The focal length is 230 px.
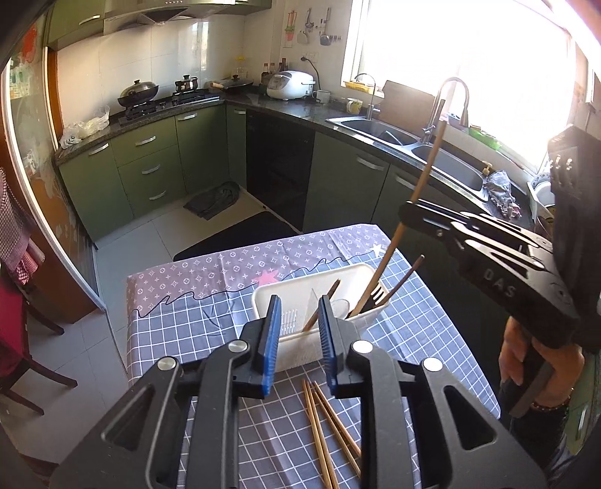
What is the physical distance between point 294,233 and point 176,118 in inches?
45.37

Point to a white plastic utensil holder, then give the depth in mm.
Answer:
(297, 342), 218 mm

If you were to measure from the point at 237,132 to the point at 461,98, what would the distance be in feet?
4.88

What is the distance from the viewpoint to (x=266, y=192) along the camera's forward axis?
1.58 metres

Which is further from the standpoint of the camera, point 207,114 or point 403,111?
point 207,114

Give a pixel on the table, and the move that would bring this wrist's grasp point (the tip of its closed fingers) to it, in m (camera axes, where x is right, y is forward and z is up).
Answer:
(180, 286), offset (-0.227, 0.271, -0.042)

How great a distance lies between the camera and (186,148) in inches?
56.11

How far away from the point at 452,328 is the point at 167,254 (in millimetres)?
1536

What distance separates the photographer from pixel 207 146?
5.079ft

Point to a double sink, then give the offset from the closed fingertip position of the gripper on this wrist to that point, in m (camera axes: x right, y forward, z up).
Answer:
(413, 139), offset (0.615, 0.900, 0.603)

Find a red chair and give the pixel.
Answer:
[15, 339]

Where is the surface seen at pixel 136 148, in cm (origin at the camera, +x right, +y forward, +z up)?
(-106.1, 113.6, 64.0)

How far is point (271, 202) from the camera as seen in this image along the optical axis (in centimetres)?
159.1

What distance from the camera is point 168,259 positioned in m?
1.32

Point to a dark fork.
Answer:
(378, 295)

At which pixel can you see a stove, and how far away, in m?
[165,102], 1.291 m

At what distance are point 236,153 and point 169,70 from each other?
1017 mm

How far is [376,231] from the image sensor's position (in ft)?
1.87

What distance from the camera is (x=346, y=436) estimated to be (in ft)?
0.80

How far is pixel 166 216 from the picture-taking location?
5.290ft

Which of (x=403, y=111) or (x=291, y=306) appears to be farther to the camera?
(x=403, y=111)

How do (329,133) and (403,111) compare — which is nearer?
(329,133)

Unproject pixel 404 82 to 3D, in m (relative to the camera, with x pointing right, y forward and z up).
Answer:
(0.657, 1.055, 1.018)
